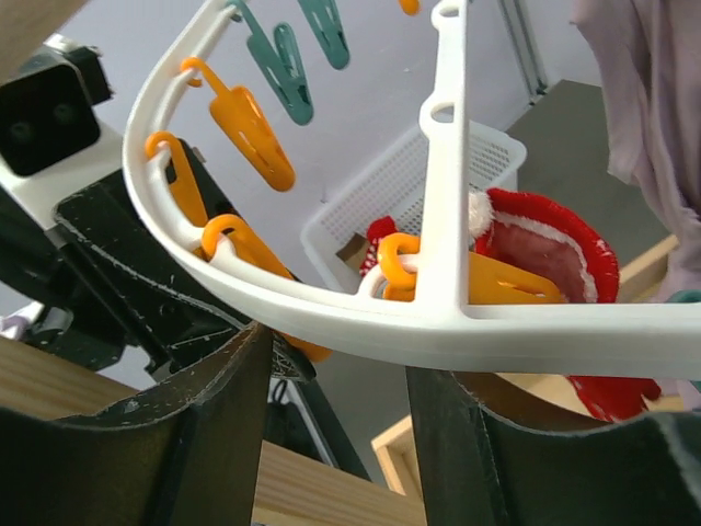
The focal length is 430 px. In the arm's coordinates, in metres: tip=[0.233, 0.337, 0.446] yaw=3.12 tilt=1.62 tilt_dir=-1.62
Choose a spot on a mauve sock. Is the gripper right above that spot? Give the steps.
Mauve sock: at (646, 109)
Where the gripper would land: below the image
Error right in the image: about 0.201 m
Error up in the image: about 0.264 m
Image right, in the arm's axes = (cos(yaw), sin(yaw)) = (cos(3.12), sin(3.12)) = (-1.000, 0.022)
Image up, in the arm's axes = (-sin(yaw), cos(yaw)) = (-0.022, -1.000)
Move = error right * image right + error up * image up = 0.201 * (-1.000, 0.022) + 0.264 * (-0.022, -1.000) = (-0.207, -0.260) m
Target = tip + move = (0.233, 0.337) + (-0.207, -0.260) = (0.026, 0.077) m
Length of the move = sqrt((-0.207)^2 + (-0.260)^2) = 0.332 m
Lined up (within 0.02 m)? 0.332 >= 0.02, so no
